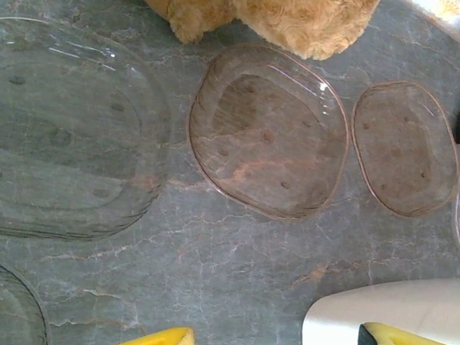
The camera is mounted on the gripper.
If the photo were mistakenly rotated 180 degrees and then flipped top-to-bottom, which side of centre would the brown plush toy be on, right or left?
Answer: left
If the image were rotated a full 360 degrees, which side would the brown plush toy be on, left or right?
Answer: right
